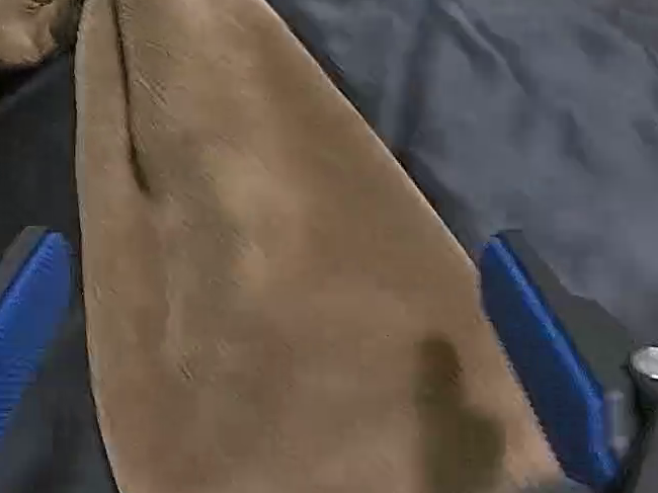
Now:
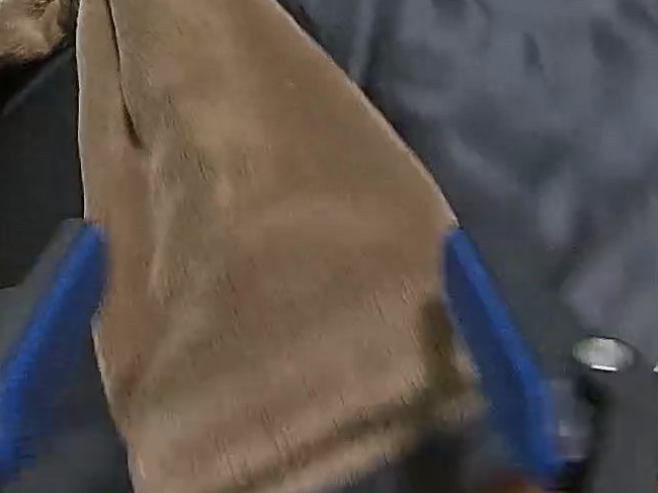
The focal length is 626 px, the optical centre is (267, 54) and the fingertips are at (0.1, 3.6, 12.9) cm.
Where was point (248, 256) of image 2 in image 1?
[276, 332]
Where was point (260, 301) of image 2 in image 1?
[289, 383]
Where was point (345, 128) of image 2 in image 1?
[379, 197]
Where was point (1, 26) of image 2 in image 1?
out of view
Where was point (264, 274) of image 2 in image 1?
[294, 355]
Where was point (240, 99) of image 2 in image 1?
[264, 152]
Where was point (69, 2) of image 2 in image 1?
[67, 9]
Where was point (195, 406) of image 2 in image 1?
out of view
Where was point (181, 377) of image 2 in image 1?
[204, 460]
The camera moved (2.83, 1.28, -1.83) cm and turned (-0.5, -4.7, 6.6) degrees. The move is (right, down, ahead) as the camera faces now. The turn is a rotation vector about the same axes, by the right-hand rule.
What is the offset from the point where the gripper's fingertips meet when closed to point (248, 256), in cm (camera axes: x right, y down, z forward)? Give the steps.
Match in image 1: (276, 332)
Lens distortion: large, but it has little effect on this depth
With the camera's turn undone = (276, 332) rotated by (0.5, 4.7, -6.6) degrees = (359, 321)
Disparity in x = 359 - 248 = 111 px
Pixels from centre = 359 - 267 = 92 px
Depth = (focal length * move right - pixels from centre * move ahead) / disparity = (626 * 2.83 - 92 * (-1.83)) / 111 = (1771.58 - (-168.36)) / 111 = 1939.94 / 111 = 17.5 cm
Right of the camera: about -0.5 cm
Down from the camera: about 5.8 cm
From the fingertips = (right, down, depth) - fingertips = (-0.5, 5.8, 17.5) - (0.1, 3.6, 12.9) = (-0.6, 2.2, 4.6) cm
Would closing now pinch that exact spot? no
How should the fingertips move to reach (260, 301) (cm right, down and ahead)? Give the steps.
Match in image 1: (289, 383)
Lens distortion: large, but it has little effect on this depth
With the camera's turn undone = (289, 383) rotated by (0.5, 4.7, -6.6) degrees = (378, 371)
Disparity in x = 378 - 260 = 118 px
Pixels from centre = 378 - 267 = 111 px
Depth = (focal length * move right - pixels from centre * move ahead) / disparity = (626 * 2.83 - 111 * (-1.83)) / 118 = (1771.58 - (-203.13)) / 118 = 1974.71 / 118 = 16.7 cm
Right of the camera: about -0.2 cm
Down from the camera: about 7.0 cm
From the fingertips = (right, down, depth) - fingertips = (-0.2, 7.0, 16.7) - (0.1, 3.6, 12.9) = (-0.3, 3.4, 3.8) cm
Would closing now pinch that exact spot? no
